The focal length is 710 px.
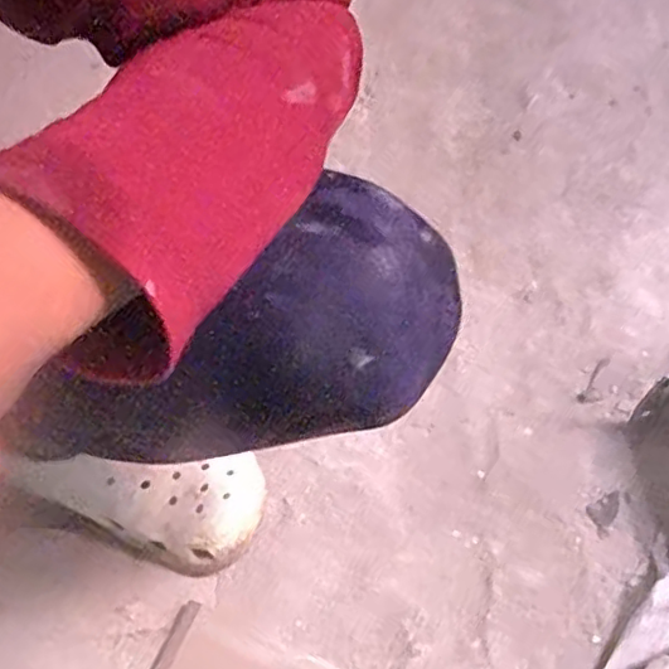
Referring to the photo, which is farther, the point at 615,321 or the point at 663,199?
the point at 663,199

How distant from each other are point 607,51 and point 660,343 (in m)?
0.50

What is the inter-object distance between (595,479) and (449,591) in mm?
159

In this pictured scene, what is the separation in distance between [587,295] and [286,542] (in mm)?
386

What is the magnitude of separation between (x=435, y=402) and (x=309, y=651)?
0.792 ft

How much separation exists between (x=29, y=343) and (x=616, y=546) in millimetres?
522

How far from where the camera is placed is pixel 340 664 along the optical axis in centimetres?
52.4

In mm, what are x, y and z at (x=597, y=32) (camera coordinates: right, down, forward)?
(374, -429, 996)

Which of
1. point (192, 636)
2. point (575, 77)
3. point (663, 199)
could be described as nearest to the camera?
point (192, 636)

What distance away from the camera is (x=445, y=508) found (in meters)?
0.60

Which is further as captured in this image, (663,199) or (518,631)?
(663,199)

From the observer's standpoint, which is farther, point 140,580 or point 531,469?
point 531,469

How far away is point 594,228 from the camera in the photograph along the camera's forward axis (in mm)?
779

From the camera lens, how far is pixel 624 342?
2.262ft

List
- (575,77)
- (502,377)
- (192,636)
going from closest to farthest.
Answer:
1. (192,636)
2. (502,377)
3. (575,77)

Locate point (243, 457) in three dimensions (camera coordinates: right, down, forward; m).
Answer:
(-0.071, 0.097, 0.565)

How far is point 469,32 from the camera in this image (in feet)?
3.00

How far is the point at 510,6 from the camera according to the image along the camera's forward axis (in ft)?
3.05

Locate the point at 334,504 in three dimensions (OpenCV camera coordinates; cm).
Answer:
(0.0, 14.1, 59.8)

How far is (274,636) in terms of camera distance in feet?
1.73

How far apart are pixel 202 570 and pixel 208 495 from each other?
54 millimetres

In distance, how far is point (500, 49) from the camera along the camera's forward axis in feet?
2.96

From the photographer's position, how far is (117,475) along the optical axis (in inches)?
21.10
